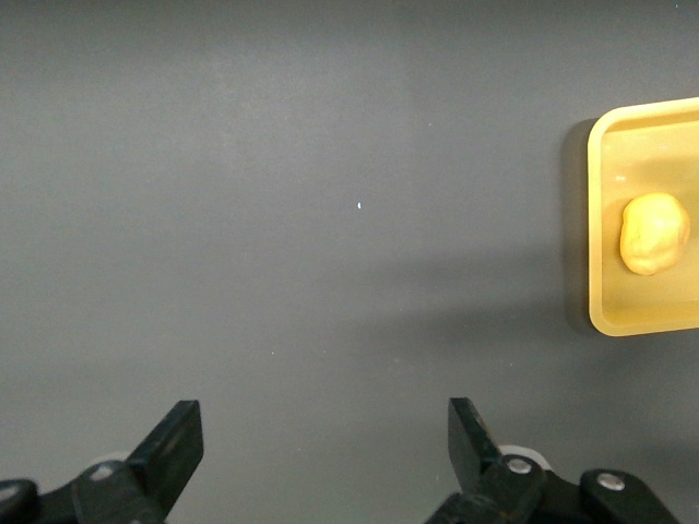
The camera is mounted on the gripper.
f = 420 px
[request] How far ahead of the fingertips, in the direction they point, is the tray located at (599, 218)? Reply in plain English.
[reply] Looking down the gripper's axis, the fingertips are behind the tray located at (599, 218) by 32.5 centimetres.
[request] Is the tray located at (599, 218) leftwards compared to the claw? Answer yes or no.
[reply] no
